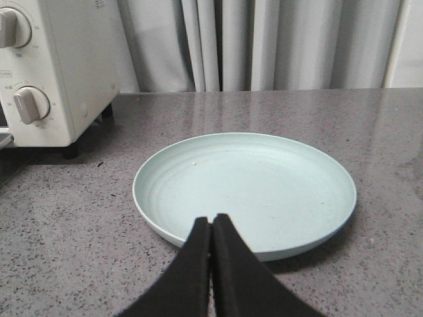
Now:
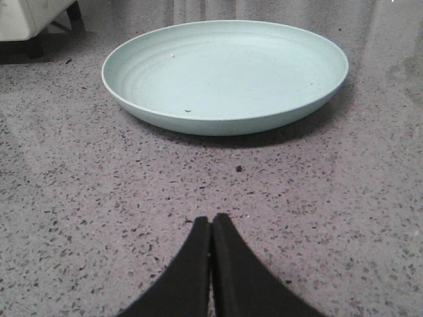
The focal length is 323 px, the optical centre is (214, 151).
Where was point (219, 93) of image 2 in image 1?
[237, 208]
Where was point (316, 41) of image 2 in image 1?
[326, 160]
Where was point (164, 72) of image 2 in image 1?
[187, 182]
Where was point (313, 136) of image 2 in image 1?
[326, 264]
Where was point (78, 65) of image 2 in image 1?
[109, 168]
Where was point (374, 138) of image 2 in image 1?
[384, 270]
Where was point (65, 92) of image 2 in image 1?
[96, 199]
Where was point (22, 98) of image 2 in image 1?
[57, 204]
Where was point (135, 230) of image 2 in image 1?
out of view
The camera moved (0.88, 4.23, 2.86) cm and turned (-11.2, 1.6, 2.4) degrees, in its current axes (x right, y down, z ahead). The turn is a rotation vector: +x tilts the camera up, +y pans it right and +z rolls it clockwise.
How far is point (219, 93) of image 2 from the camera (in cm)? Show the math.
In image 1: (237, 208)
Lens distortion: small
Corrected for the turn = (237, 208) rotated by (11.2, -1.6, -2.4) degrees = (229, 143)
Parallax in y = 143 - 93 = 50 px
Pixels from centre = 143 - 151 = -8 px
Depth = (focal length · move down - pixels from centre · move ahead) / parallax = (323 · 4.23 - (-8) · 2.86) / 50 = (1366.29 - (-22.88)) / 50 = 1389.17 / 50 = 27.8 cm
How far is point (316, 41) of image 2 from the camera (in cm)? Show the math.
In image 1: (326, 160)
Lens distortion: small
Corrected for the turn = (326, 160) rotated by (11.2, -1.6, -2.4) degrees = (317, 92)
Parallax in y = 92 - 41 = 51 px
Pixels from centre = 92 - 151 = -59 px
Depth = (focal length · move down - pixels from centre · move ahead) / parallax = (323 · 4.23 - (-59) · 2.86) / 51 = (1366.29 - (-168.74)) / 51 = 1535.03 / 51 = 30.1 cm
